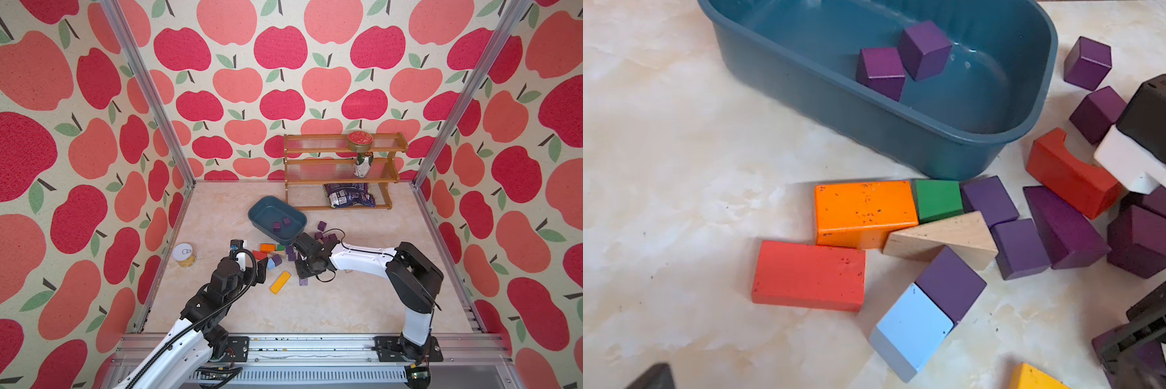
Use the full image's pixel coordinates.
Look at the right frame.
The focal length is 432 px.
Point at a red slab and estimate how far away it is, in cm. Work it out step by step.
Position in the image: (808, 274)
Edge pixels: (755, 271), (864, 282)
Size in pixels = √((864 − 755)² + (282 − 271)²) = 110 px
Physical size ≈ 6.0 cm
Depth = focal length × physical size / size in pixels = 432 × 6.0 / 110 = 23.6 cm
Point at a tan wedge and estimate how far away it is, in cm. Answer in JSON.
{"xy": [942, 236], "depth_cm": 25.0}
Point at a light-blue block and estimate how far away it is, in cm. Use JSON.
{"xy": [911, 329], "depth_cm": 21.7}
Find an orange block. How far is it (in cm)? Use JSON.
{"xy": [864, 212], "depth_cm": 25.0}
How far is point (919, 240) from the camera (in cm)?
25.1
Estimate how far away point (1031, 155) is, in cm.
31.5
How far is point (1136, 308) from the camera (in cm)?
23.8
